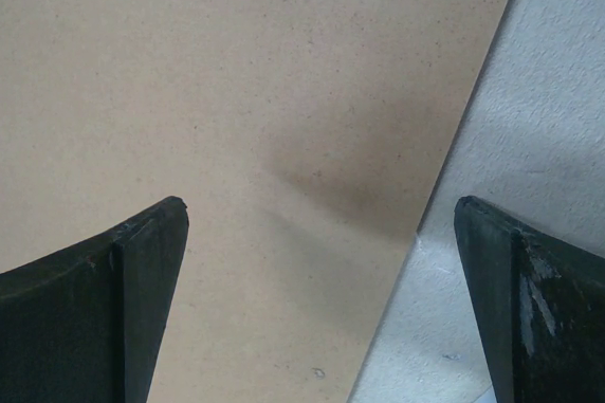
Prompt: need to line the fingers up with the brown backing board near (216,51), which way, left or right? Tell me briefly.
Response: Confirmed: left.

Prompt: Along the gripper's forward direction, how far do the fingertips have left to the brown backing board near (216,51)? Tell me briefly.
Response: About 5.6 cm along the axis.

